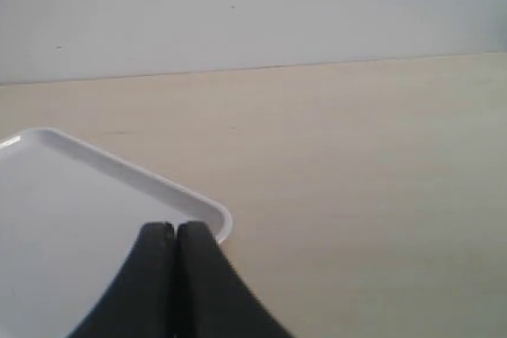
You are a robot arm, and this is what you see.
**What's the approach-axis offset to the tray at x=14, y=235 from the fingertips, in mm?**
Still 287mm.

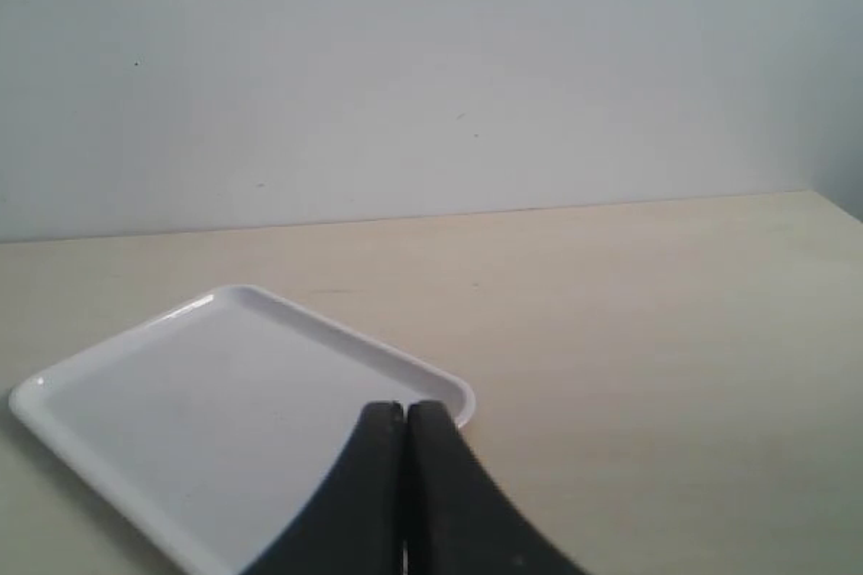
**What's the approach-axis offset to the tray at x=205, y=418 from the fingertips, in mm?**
Still 287mm.

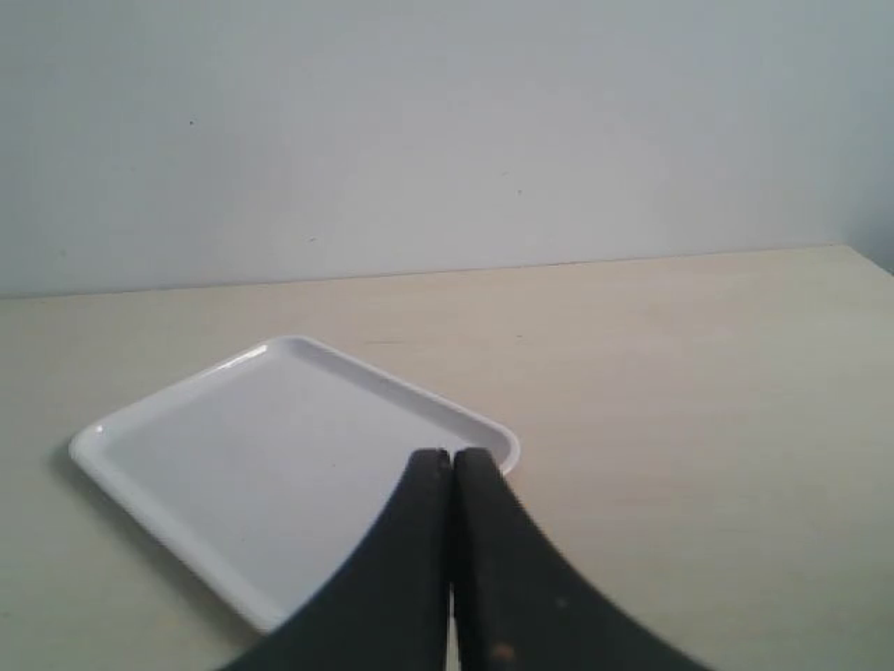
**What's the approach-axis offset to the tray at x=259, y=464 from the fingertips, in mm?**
Still 287mm.

